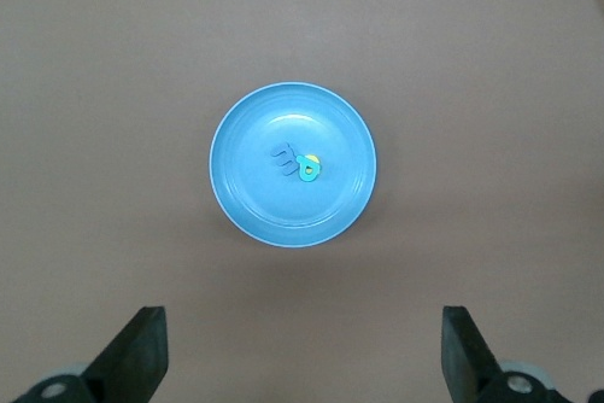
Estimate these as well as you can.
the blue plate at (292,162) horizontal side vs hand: left
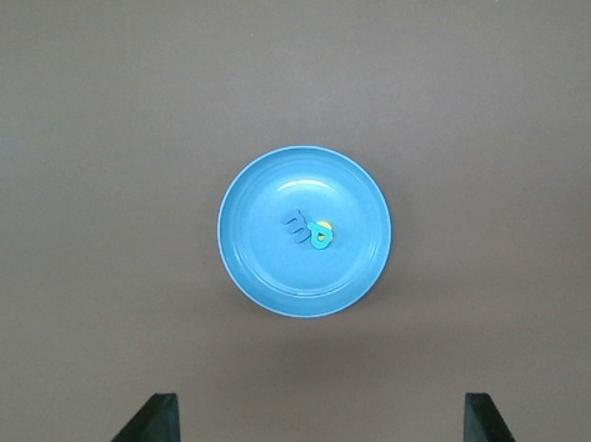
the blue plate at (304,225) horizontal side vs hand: left
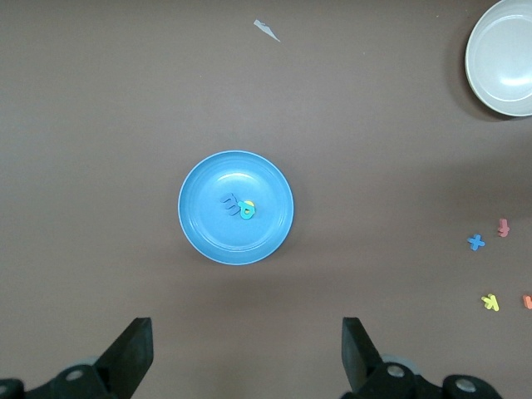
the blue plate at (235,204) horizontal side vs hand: left
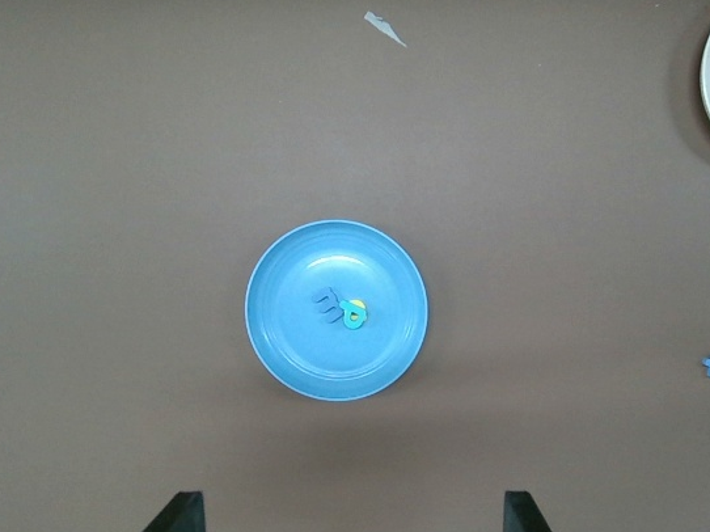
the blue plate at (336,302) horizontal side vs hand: left
